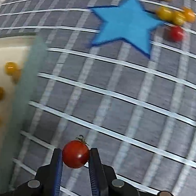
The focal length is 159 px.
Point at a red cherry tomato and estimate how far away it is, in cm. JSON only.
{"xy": [76, 153], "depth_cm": 11.4}
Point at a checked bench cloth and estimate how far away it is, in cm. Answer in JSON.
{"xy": [169, 97], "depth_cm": 15.8}
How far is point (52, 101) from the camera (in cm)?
20.8
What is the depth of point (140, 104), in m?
0.169
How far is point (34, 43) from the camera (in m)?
0.194
